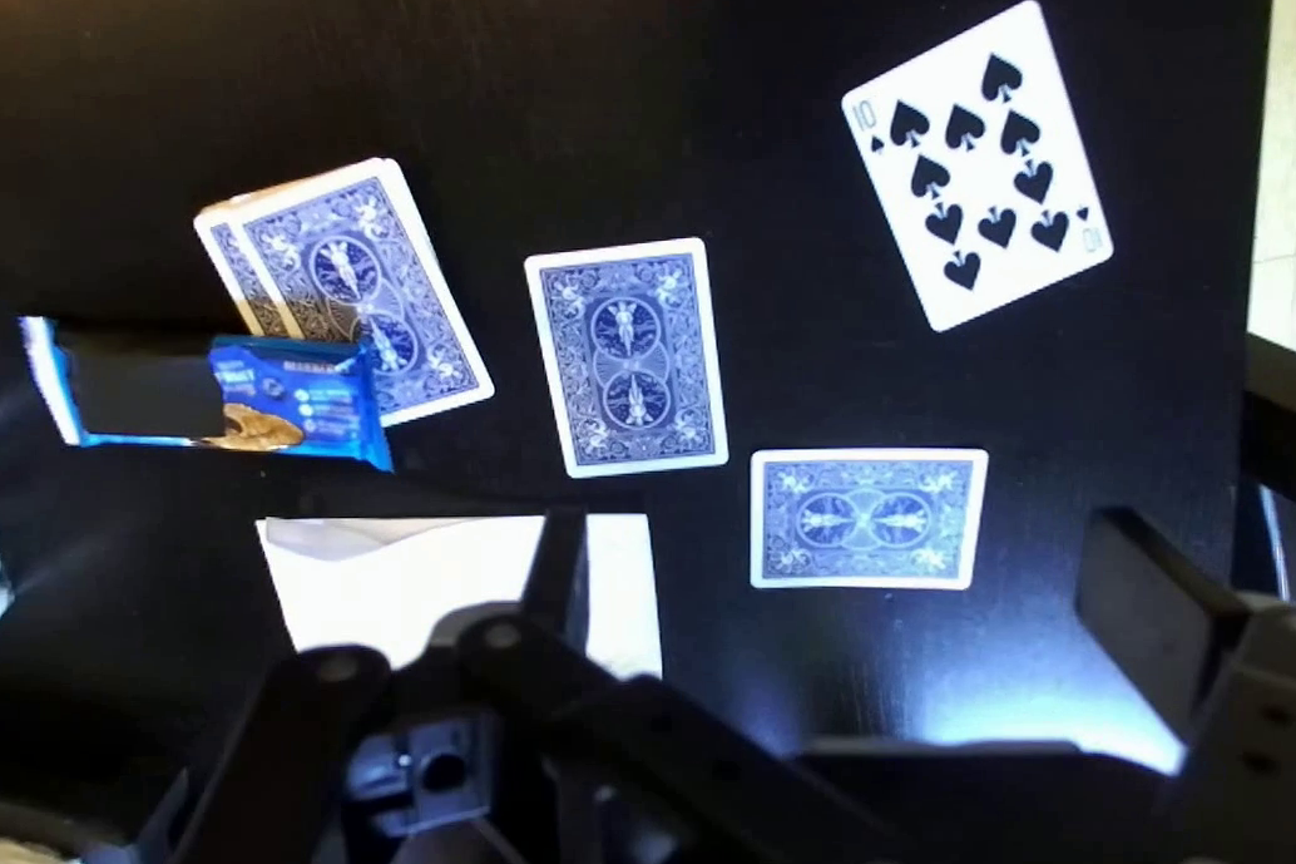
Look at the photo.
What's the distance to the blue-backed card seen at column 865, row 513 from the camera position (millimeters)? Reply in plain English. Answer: Relative to the camera, the blue-backed card seen at column 865, row 513 sits at a depth of 369 millimeters.
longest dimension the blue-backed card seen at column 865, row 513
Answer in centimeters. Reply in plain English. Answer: The true length of the blue-backed card seen at column 865, row 513, not its pixel size, is 9.0 centimeters.
